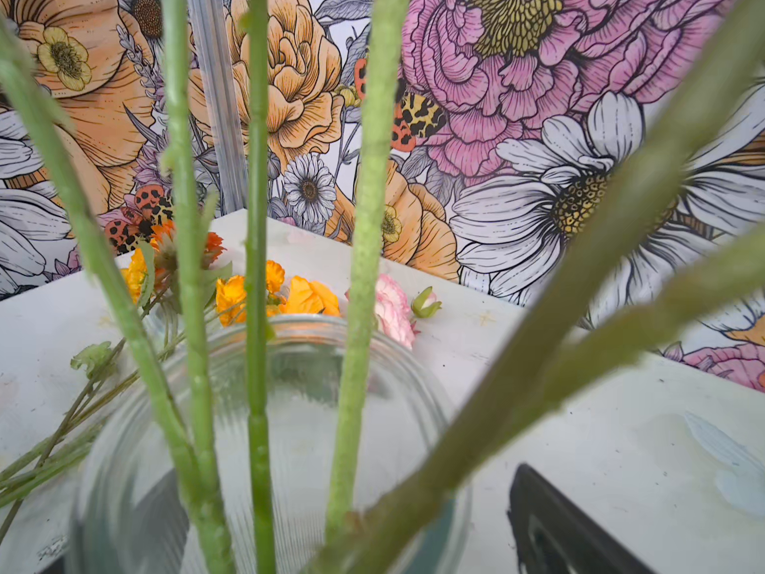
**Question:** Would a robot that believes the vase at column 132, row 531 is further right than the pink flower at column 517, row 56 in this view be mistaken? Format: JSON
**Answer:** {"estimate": "yes"}

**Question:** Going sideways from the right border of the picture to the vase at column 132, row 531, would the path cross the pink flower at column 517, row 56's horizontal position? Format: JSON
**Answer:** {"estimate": "yes"}

